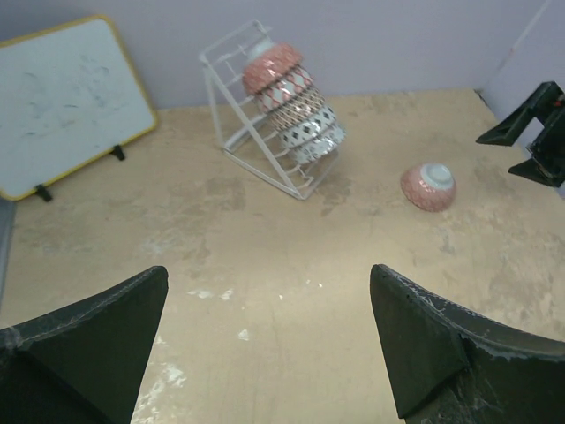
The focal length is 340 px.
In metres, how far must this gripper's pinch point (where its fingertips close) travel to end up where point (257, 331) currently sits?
0.414

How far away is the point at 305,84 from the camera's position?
22.36 inches

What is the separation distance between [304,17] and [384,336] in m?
0.707

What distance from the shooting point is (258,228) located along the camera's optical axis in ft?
2.062

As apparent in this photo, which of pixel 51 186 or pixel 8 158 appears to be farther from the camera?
pixel 51 186

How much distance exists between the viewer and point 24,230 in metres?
0.564

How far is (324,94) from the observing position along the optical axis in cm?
86.2

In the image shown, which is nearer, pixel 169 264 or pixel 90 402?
pixel 90 402

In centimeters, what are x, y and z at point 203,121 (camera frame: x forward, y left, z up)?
(75.6, 18.4, 20.6)

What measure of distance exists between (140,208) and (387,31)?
2.107ft

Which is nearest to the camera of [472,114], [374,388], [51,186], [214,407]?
[214,407]

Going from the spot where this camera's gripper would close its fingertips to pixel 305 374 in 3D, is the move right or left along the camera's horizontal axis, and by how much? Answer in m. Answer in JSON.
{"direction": "right", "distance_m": 0.035}

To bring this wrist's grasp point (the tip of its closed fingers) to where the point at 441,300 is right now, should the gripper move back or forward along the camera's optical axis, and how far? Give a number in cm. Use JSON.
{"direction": "back", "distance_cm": 4.7}

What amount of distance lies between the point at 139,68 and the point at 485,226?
2.536 ft

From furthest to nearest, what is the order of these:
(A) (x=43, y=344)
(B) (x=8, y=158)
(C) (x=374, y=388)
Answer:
(B) (x=8, y=158), (C) (x=374, y=388), (A) (x=43, y=344)

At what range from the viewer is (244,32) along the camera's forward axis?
0.673m

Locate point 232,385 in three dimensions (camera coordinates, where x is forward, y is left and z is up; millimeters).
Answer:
(485, 77, -242)

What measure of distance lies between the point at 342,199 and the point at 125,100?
46.2 centimetres

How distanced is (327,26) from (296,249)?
1.541ft

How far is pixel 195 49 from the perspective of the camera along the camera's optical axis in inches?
26.75

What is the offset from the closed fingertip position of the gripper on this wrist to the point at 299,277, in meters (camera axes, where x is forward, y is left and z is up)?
(0.439, -0.030, -0.082)

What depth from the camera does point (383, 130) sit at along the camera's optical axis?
820 mm

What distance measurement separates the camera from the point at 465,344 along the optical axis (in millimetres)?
73

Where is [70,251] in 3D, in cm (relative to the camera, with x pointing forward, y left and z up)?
(55.6, 35.4, -5.9)

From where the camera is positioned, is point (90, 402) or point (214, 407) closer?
point (90, 402)

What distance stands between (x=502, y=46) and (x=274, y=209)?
756mm

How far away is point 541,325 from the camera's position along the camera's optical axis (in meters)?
0.601
